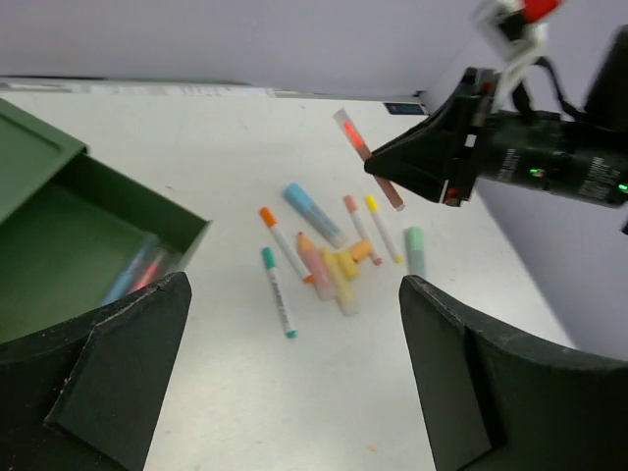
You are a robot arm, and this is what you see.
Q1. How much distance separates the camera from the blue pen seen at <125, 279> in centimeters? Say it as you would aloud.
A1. Twenty-eight centimetres.

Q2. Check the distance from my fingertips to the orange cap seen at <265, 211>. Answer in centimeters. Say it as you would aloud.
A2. Forty centimetres.

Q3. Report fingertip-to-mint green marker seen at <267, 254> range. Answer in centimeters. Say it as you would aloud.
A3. Thirty-seven centimetres.

